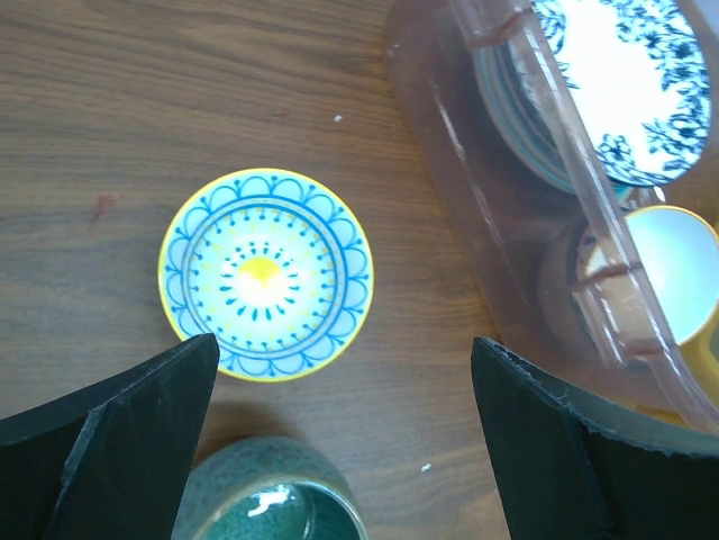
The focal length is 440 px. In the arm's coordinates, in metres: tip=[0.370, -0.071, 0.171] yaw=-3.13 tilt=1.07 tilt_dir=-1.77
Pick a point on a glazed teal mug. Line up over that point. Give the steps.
Glazed teal mug: pixel (243, 486)
Going straight down, the gripper lands at: (275, 350)
Offset right in the image ≈ -0.021 m
Offset up in the image ≈ -0.063 m
Image right, in the arm's axes = (cos(yaw), sin(yaw)) = (cos(-3.13), sin(-3.13)) = (-1.000, -0.012)
Image up, in the arm's axes = (-sin(yaw), cos(yaw)) = (0.012, -1.000)
Move = offset right × image right + offset up × image up = -0.021 × (-1.000, -0.012) + (-0.063) × (0.012, -1.000) = (0.020, 0.063) m
New position = tip + move = (0.370, -0.071) + (0.020, 0.063) = (0.390, -0.008) m
Length of the move = √(0.020² + 0.063²) = 0.066 m
Lined up to begin with (within 0.02 m)? 0.066 ≥ 0.02, so no
